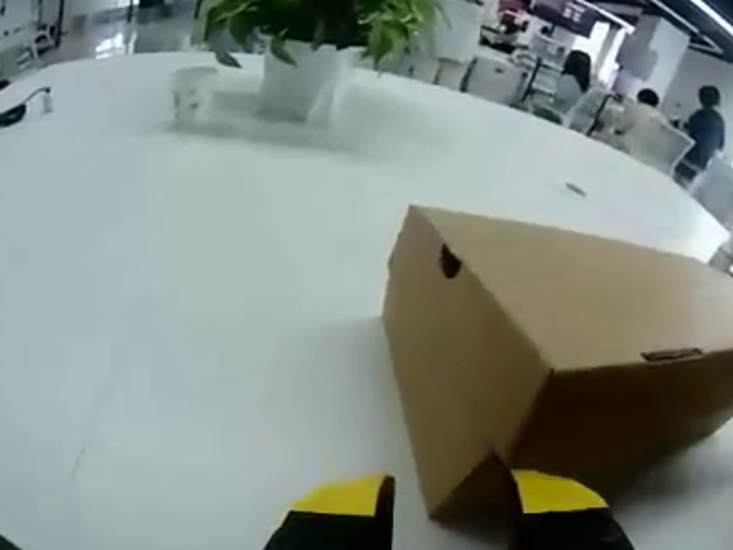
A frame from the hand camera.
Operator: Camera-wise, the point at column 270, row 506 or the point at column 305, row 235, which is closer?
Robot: the point at column 270, row 506
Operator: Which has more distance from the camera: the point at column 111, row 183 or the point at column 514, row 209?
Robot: the point at column 514, row 209
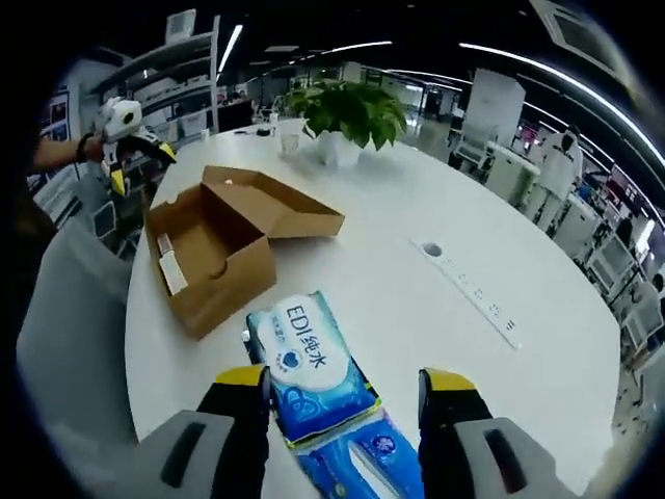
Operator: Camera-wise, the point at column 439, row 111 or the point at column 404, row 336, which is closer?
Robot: the point at column 404, row 336
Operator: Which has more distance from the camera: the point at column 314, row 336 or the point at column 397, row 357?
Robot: the point at column 397, row 357
